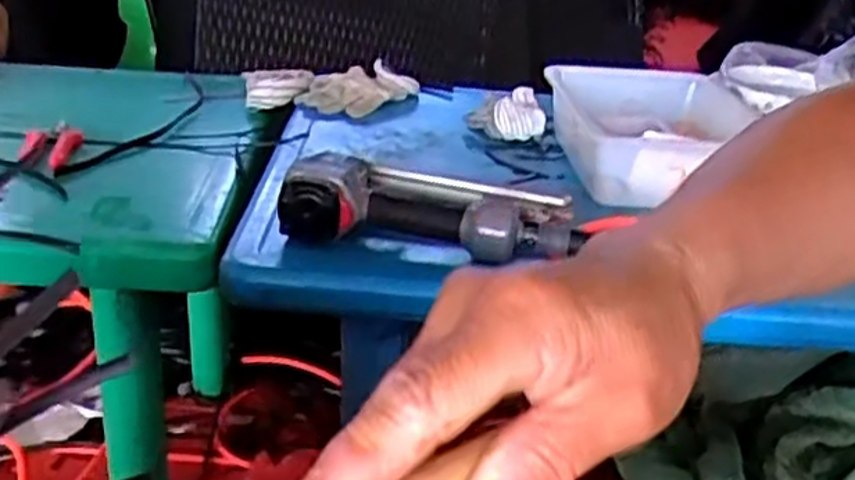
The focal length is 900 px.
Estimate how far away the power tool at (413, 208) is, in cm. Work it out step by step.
Edges: (278, 194), (589, 235)
True size parallel to the image plane: about 27.8 cm
Size in pixels = sqrt((589 - 278)^2 + (235 - 194)^2) = 314 px
Distance from the camera = focal length * true size / size in pixels = 900 * 27.8 / 314 = 79.7 cm
